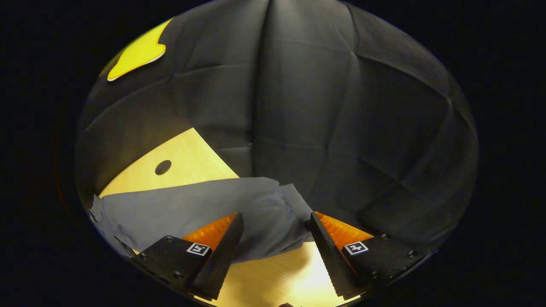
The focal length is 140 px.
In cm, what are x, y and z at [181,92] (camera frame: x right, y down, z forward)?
(-26.2, -20.6, 28.2)

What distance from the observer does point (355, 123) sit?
37.0 cm

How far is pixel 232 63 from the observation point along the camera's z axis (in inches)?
12.41

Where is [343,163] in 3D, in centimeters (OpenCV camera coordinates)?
(25.9, 3.0, 46.4)

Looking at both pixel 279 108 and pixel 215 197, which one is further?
pixel 279 108

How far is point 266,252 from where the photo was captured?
13.1 cm

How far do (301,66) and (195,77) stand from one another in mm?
309

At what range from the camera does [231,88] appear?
1.250 feet

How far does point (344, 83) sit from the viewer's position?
313 mm

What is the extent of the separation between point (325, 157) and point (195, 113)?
485 mm

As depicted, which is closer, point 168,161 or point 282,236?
point 282,236

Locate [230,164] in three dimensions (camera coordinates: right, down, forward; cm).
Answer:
(-18.4, 3.6, 55.9)

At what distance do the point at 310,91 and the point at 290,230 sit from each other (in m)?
0.402

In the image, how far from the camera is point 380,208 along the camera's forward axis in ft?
1.356

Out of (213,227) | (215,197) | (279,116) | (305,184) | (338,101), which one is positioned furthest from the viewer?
(305,184)

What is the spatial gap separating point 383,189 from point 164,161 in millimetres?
730

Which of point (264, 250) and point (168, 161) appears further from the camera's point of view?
point (168, 161)

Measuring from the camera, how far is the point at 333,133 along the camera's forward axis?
0.423 meters

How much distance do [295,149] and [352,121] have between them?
0.232m

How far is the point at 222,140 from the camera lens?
19.56 inches

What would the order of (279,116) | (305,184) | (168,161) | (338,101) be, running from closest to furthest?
(168,161), (338,101), (279,116), (305,184)

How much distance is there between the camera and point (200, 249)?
2.42 inches

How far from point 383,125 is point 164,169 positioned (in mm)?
628
